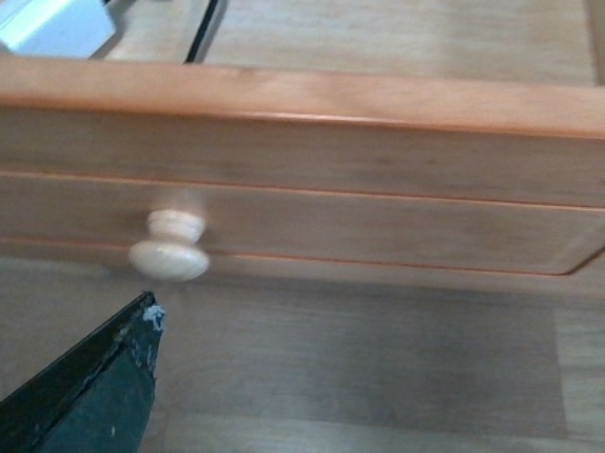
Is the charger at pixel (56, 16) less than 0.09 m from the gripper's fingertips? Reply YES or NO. NO
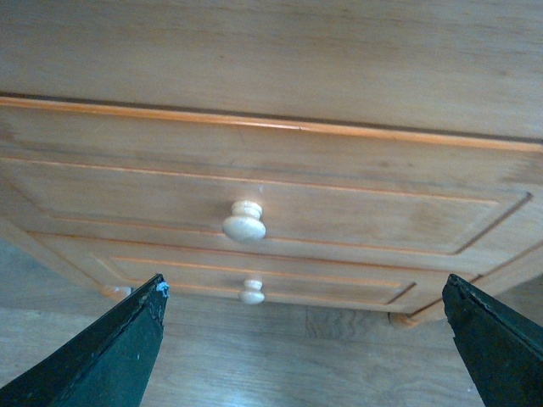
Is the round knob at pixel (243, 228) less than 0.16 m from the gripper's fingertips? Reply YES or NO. YES
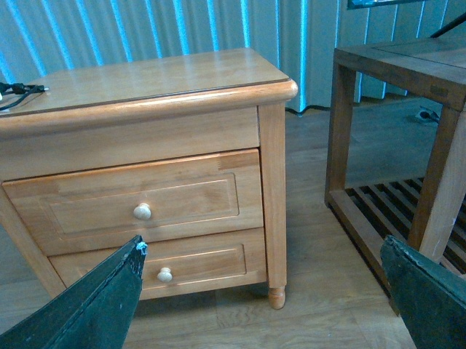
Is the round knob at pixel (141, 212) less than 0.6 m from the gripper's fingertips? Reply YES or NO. YES
